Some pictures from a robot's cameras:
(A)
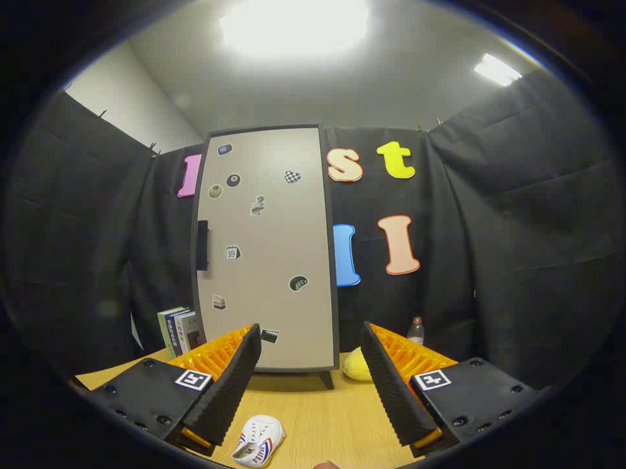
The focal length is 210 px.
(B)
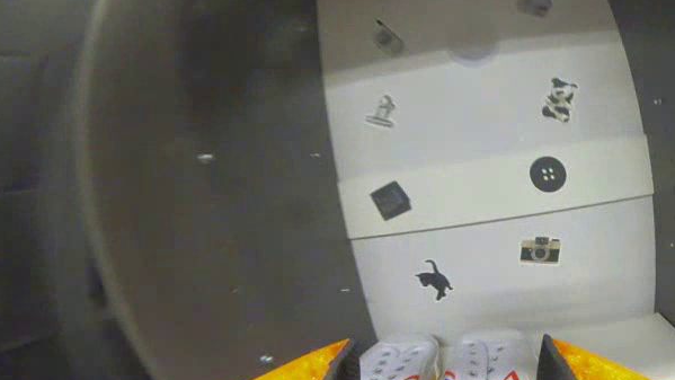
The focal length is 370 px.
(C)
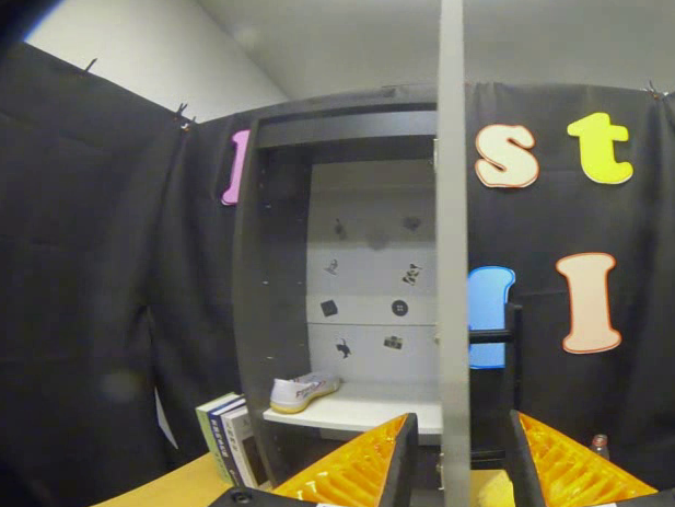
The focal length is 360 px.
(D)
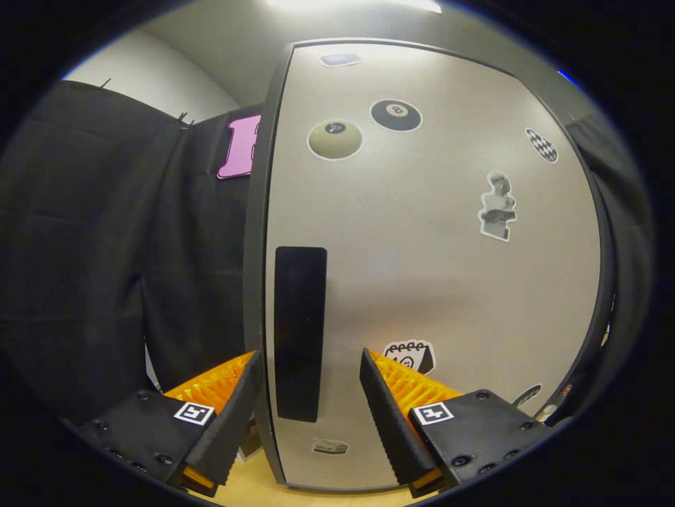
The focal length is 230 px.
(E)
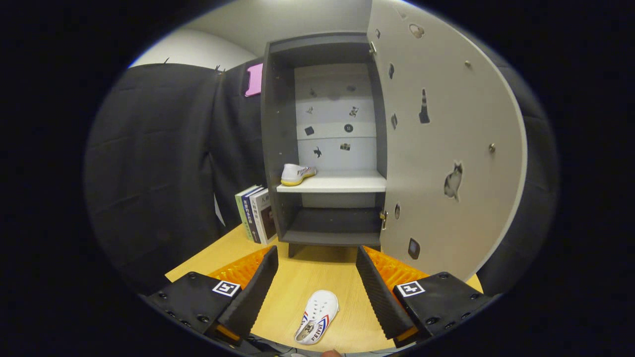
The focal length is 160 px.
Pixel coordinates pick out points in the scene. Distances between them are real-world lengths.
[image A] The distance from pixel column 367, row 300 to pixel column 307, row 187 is 73.1cm.
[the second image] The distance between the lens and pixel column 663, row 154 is 24.2cm.
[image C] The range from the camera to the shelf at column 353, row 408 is 60.7cm.
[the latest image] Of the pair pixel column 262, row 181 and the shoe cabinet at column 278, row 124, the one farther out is pixel column 262, row 181.
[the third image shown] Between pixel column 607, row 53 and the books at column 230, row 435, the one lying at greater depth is pixel column 607, row 53.
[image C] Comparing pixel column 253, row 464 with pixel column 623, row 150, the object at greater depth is pixel column 623, row 150.
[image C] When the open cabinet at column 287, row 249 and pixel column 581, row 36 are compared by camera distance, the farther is pixel column 581, row 36.
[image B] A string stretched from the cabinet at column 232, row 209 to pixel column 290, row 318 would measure 11.6cm.
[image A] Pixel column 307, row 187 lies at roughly 55.0cm from the camera.
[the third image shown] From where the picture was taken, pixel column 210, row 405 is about 77.0cm away.
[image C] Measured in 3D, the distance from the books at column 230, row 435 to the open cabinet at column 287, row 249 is 48.8cm.
